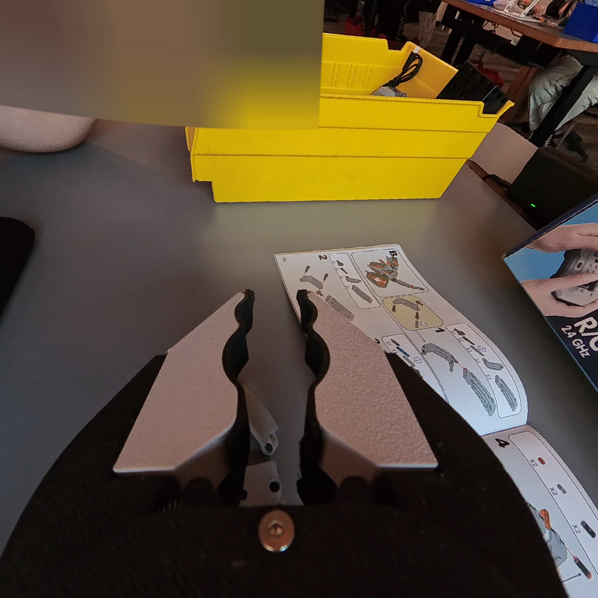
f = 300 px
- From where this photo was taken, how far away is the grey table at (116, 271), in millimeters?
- 231 millimeters.
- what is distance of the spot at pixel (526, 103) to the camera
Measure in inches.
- 113.8 inches.
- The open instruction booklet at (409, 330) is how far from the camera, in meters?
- 0.221 meters.
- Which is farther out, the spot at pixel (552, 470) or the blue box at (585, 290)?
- The blue box at (585, 290).
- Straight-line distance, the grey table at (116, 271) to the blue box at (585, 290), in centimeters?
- 33.5 centimeters.
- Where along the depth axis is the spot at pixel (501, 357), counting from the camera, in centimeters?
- 20.9 centimeters.
